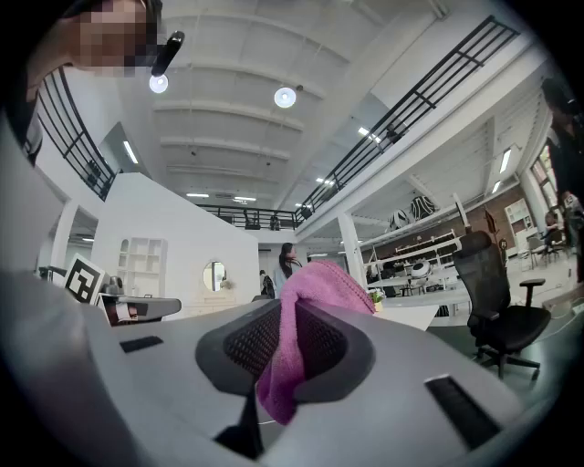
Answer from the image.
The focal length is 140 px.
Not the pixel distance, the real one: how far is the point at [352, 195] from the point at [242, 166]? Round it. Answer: About 5.46 m apart.
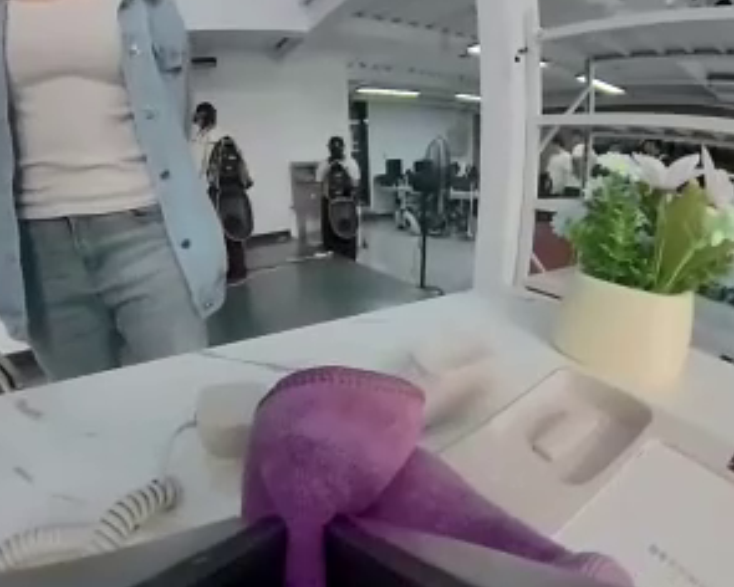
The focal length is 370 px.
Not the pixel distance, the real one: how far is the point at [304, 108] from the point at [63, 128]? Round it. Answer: About 4.98 m apart.
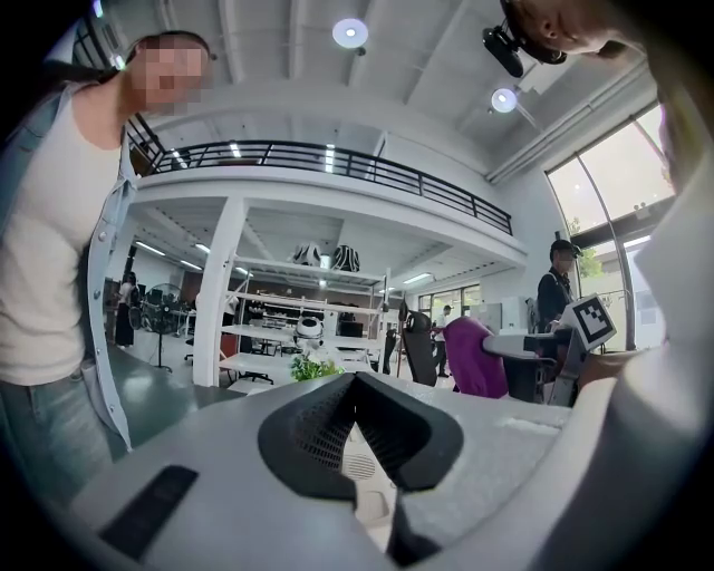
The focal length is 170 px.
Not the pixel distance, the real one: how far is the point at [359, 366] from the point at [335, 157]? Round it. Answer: About 3.26 m apart.
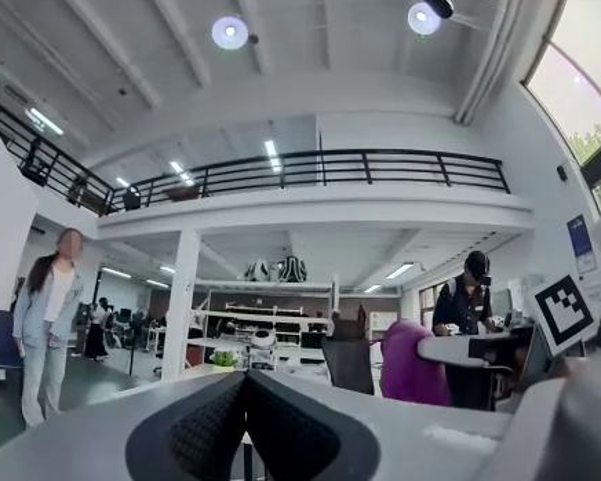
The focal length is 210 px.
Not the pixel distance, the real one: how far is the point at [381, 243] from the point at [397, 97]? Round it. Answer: About 2.95 m apart.
